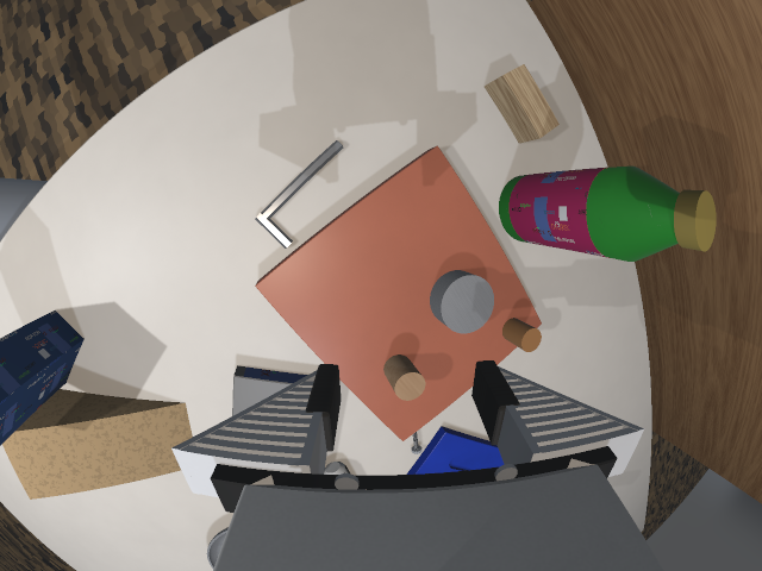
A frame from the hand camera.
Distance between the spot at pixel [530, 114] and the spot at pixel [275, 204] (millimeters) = 196 millimetres
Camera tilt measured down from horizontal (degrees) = 72°
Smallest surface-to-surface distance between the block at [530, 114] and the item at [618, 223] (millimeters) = 27 millimetres
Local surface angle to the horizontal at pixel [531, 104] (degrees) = 0°
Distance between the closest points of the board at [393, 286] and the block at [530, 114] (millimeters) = 74 millimetres
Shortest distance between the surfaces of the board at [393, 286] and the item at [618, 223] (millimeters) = 19 millimetres
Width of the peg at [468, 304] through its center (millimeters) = 41 millimetres
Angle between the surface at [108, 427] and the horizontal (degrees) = 29°
